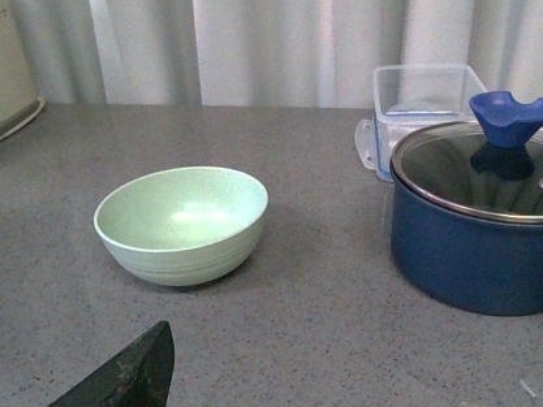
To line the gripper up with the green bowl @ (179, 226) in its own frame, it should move 148 mm to the left and 169 mm down.
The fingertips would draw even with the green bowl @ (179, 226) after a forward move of 323 mm.
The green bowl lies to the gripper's left.
